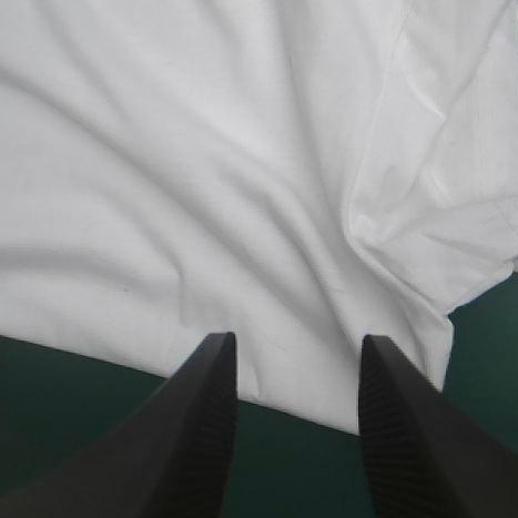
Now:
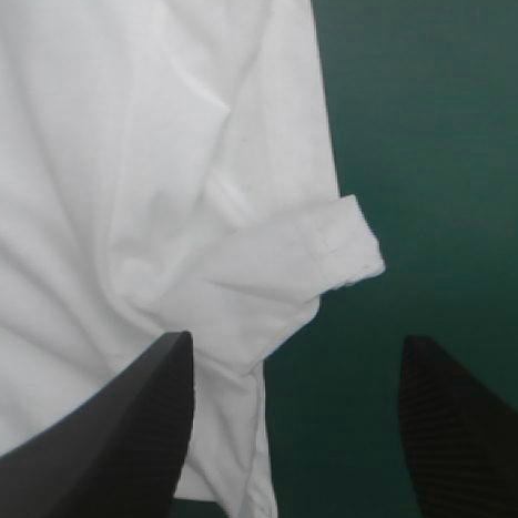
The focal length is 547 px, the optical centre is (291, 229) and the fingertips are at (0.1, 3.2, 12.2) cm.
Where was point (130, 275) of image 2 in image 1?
[360, 226]
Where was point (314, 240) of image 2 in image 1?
[513, 215]
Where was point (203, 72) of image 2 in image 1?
[429, 89]
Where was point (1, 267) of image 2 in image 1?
[260, 216]
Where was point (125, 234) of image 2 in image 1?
[364, 193]
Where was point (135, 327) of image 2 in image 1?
[362, 264]
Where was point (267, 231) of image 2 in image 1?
[473, 205]
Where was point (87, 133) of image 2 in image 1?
[347, 117]
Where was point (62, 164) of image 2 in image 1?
[327, 137]
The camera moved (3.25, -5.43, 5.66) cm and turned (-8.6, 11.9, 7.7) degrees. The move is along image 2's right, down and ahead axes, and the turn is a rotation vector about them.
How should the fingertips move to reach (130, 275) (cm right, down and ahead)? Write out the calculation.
Same point in image 1: (360, 226)
Lens distortion: small
With the camera's turn undone = (360, 226) rotated by (8.6, -11.9, -7.7) degrees = (240, 142)
Parallax in y = 142 − 275 = -133 px
Pixels from centre = 142 − 229 = -87 px
Depth = (focal length × move down − pixels from centre × move ahead) / parallax = (547 × (-5.43) − (-87) × 5.66) / (-133) = (-2970.21 − (-492.42)) / (-133) = -2477.79 / (-133) = 18.6 cm
Right of the camera = (x − centre x) × depth / focal length = (130 − 291) × 18.6 / 547 = -5.5 cm
Down from the camera = (y − centre y) × depth / focal length = (275 − 229) × 18.6 / 547 = 1.6 cm
Offset = (right, down, depth) − fingertips = (-5.5, 1.6, 18.6) − (0.1, 3.2, 12.2) = (-5.6, -1.6, 6.4) cm
Between the fingers? no
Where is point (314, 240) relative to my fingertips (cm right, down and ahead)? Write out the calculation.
Same point in image 1: (513, 215)
Lens distortion: small
With the camera's turn undone = (513, 215) rotated by (8.6, -11.9, -7.7) degrees = (383, 114)
Parallax in y = 114 − 240 = -126 px
Pixels from centre = 114 − 229 = -115 px
Depth = (focal length × move down − pixels from centre × move ahead) / parallax = (547 × (-5.43) − (-115) × 5.66) / (-126) = (-2970.21 − (-650.9)) / (-126) = -2319.31 / (-126) = 18.4 cm
Right of the camera = (x − centre x) × depth / focal length = (314 − 291) × 18.4 / 547 = 0.8 cm
Down from the camera = (y − centre y) × depth / focal length = (240 − 229) × 18.4 / 547 = 0.4 cm
Offset = (right, down, depth) − fingertips = (0.8, 0.4, 18.4) − (0.1, 3.2, 12.2) = (0.7, -2.8, 6.2) cm
Between the fingers? no
